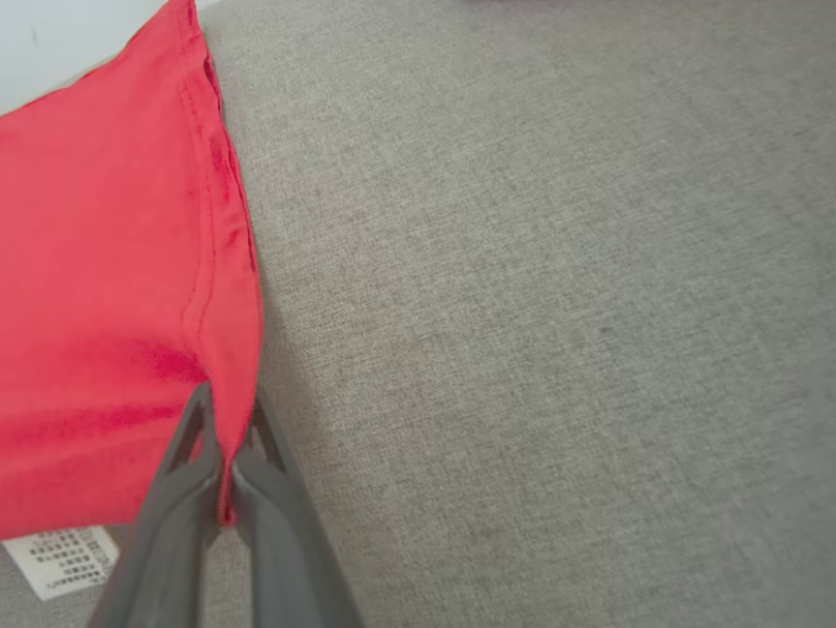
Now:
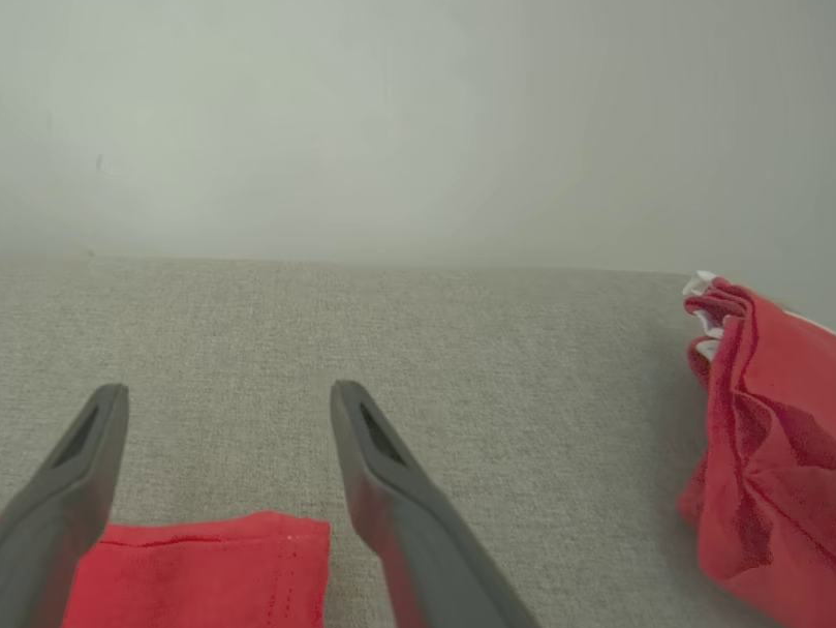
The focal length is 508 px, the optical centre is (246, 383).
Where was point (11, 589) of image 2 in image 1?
on the gripper
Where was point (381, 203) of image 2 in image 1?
out of view
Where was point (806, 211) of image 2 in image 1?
out of view
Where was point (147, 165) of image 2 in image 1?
[60, 11]
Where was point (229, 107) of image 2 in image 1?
out of view
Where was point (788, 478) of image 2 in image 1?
out of view
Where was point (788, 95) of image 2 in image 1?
out of view
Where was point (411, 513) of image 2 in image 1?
on the gripper
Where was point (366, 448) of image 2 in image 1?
on the gripper
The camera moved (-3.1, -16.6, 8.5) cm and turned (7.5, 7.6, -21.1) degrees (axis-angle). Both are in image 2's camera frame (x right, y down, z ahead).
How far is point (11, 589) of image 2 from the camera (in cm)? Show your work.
Same point in image 1: it moves with the camera, so can't triangulate
Estimated depth ≈ 6.5 cm
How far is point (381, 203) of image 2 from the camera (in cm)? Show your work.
Same point in image 1: out of view, so can't triangulate
Estimated depth ≈ 43.0 cm
